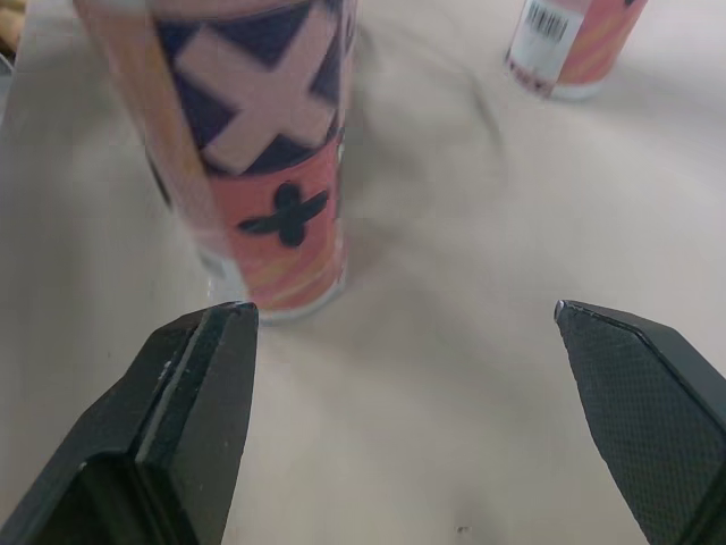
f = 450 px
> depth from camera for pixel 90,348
approx. 0.172 m
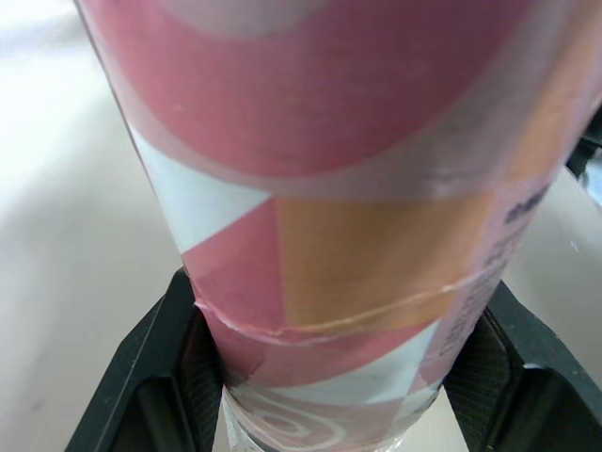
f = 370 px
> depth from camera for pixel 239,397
approx. 0.072 m
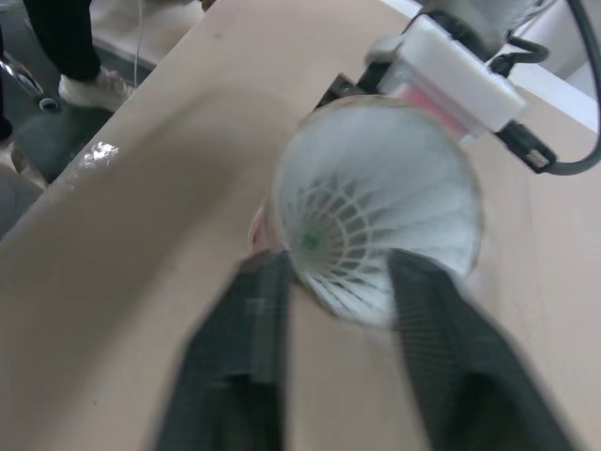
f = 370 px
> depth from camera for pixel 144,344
approx. 0.180 m
